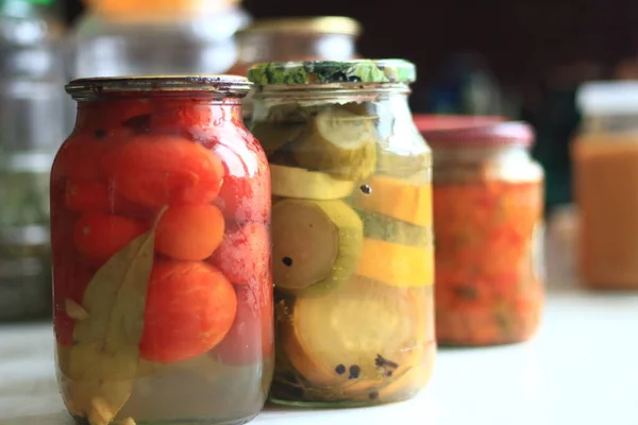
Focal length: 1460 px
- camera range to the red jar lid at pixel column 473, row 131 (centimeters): 88.5
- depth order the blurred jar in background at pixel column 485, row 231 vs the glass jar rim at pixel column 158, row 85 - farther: blurred jar in background
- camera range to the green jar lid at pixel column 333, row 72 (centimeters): 73.7
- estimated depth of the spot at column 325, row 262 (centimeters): 74.3
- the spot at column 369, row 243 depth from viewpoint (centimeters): 74.8
